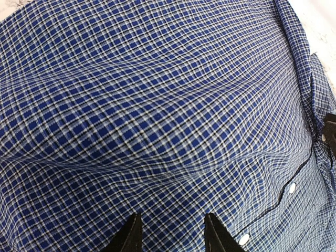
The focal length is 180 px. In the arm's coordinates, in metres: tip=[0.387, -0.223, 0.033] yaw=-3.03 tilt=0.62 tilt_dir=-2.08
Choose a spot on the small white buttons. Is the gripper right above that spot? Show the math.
Small white buttons: pixel (292, 187)
Going straight down, the gripper lands at: (167, 215)
Offset right in the image ~ 0.152 m
Offset up in the image ~ -0.011 m, ignoring height (the point only appears above the landing spot because of the viewpoint)
Image right, in the arm's axes = (cos(yaw), sin(yaw)) = (cos(-3.03), sin(-3.03)) = (-0.994, -0.111)
Image up, in the arm's axes = (-sin(yaw), cos(yaw)) = (0.111, -0.994)
Move = offset right * image right + offset up * image up = 0.152 * (-0.994, -0.111) + (-0.011) * (0.111, -0.994) = (-0.152, -0.006) m
Target = tip + move = (0.387, -0.223) + (-0.152, -0.006) = (0.235, -0.229) m
Distance to move = sqrt((-0.152)**2 + (-0.006)**2) = 0.152 m
Lined up (within 0.02 m)? 0.152 >= 0.02, so no
